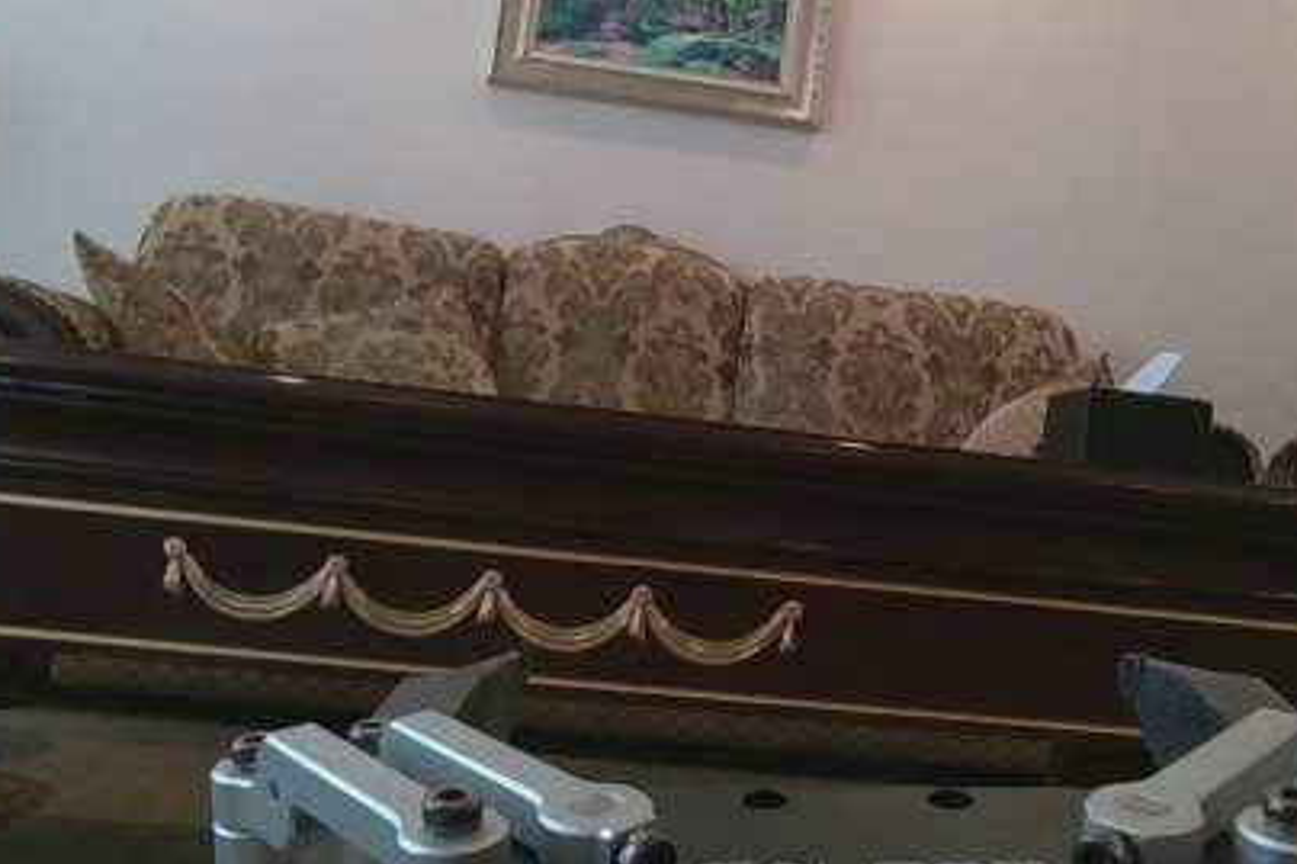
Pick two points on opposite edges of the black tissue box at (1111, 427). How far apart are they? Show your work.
Physical span: about 15.6 cm
Edges: (1047, 421), (1209, 438)
Apparent span = sqrt((1209 - 1047)^2 + (438 - 421)^2) = 163 px
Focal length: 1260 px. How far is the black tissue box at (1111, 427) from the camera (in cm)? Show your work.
Distance = focal length * physical span / apparent span = 1260 * 15.6 / 163 = 120.6 cm
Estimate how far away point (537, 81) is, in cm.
300.2
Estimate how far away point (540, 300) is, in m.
2.694
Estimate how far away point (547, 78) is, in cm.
300.7
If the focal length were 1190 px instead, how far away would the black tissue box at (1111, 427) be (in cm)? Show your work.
Distance = focal length * physical span / apparent span = 1190 * 15.6 / 163 = 113.9 cm
